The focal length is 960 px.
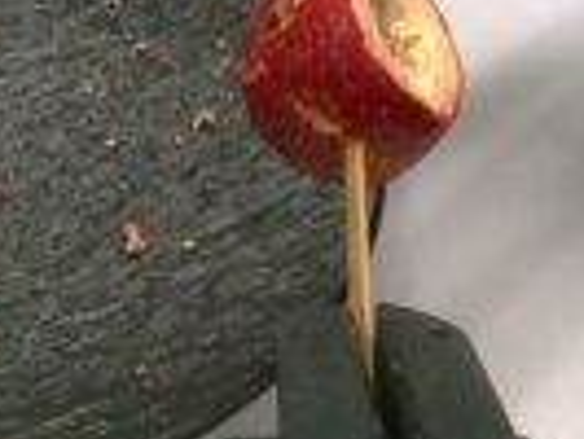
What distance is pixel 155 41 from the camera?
0.857 feet

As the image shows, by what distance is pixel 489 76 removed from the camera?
0.968 feet

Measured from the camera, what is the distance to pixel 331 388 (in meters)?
0.090

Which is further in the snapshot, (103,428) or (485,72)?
(485,72)

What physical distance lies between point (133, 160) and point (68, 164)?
1.5cm

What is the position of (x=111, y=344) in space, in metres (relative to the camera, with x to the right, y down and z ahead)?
(-0.035, 0.024, 0.182)

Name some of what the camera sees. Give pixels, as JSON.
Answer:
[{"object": "wooden skewer", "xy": [353, 261]}]

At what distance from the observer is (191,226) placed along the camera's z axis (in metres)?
0.212

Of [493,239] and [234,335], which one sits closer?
[234,335]

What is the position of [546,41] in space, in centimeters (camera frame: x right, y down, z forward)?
(8.0, -5.5, 31.3)

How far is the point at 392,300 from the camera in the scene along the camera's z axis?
220mm

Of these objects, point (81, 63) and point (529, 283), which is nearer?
point (529, 283)

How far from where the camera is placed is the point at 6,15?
26.6cm

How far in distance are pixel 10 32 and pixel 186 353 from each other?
125mm

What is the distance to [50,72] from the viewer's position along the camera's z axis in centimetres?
25.1

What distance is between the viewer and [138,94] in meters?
0.247

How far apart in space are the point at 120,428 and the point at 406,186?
0.383 feet
